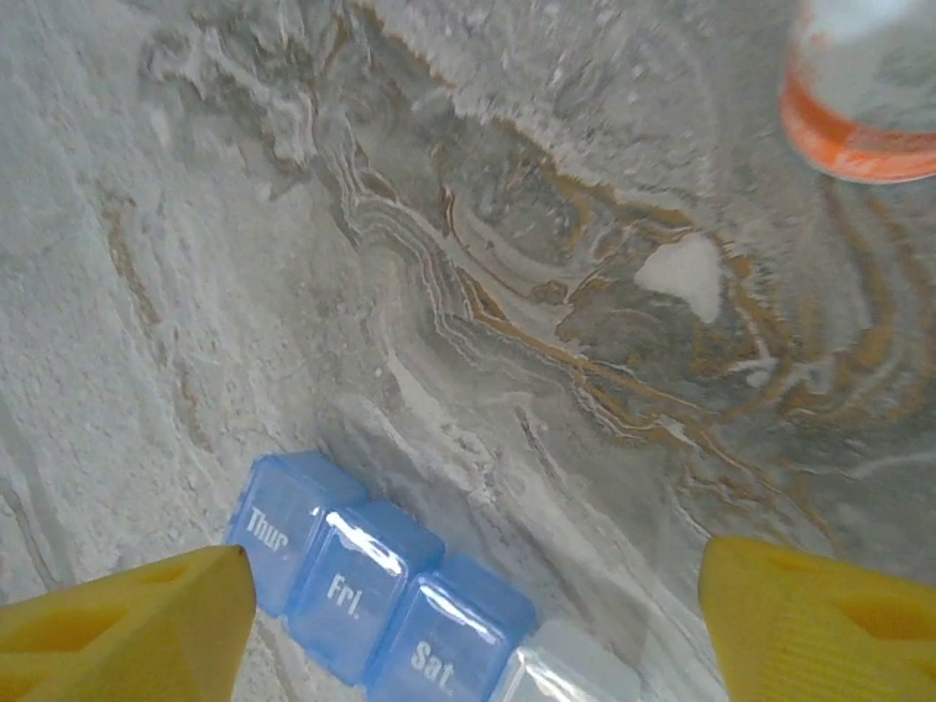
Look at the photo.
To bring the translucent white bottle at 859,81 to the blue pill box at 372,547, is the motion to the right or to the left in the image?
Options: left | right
left
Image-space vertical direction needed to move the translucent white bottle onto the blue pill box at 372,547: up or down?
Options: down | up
down
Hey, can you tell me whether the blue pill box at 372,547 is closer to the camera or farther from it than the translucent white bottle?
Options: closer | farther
farther
